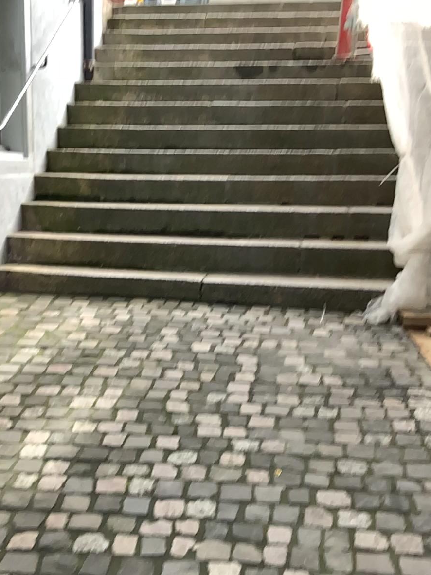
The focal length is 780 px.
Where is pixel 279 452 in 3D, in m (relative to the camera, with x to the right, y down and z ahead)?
(0.22, 0.58, 2.71)

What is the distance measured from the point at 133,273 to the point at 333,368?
5.24ft

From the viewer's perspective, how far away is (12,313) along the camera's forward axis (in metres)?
4.04

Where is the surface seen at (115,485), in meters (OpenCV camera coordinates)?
(-0.33, 0.65, 2.49)

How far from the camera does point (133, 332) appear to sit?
12.5 feet

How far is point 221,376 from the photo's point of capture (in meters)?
3.33

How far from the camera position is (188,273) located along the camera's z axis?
15.0 ft

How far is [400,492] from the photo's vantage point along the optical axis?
2469 mm

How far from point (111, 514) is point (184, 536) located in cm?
25

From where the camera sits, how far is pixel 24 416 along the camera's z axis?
2.95 metres

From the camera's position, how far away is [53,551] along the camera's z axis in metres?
2.15

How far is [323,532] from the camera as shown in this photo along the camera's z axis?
7.43ft

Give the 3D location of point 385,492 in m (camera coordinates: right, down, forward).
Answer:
(0.54, 0.65, 2.47)

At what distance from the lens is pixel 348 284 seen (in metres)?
4.33
